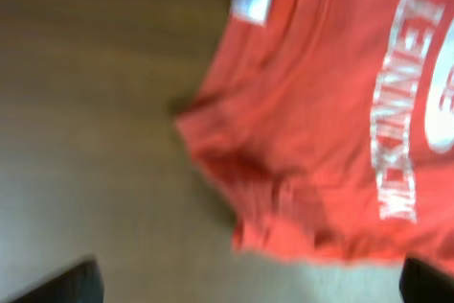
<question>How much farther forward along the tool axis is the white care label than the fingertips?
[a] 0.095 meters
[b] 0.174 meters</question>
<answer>[b]</answer>
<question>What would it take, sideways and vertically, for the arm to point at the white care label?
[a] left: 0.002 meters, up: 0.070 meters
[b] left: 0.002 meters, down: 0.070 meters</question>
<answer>[a]</answer>
